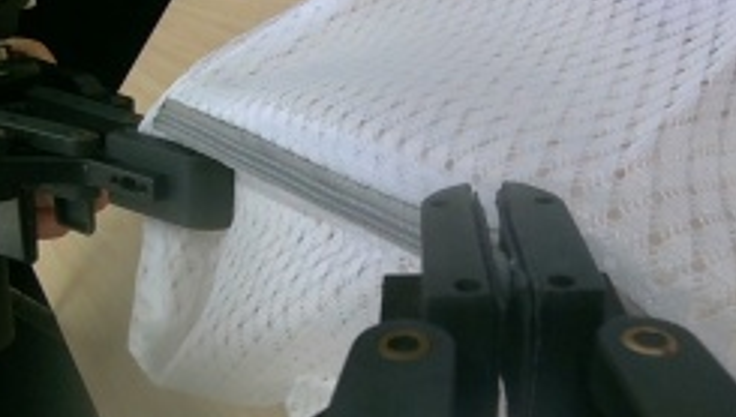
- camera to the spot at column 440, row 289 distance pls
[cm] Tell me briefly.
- Roughly 7.7 cm from the viewpoint.
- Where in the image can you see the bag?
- column 710, row 67
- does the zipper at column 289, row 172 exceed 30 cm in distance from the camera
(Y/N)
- N
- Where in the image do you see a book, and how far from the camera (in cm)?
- The camera can't see the book from here.
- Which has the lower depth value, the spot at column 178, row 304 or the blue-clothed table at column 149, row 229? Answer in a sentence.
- I can't see the blue-clothed table here.
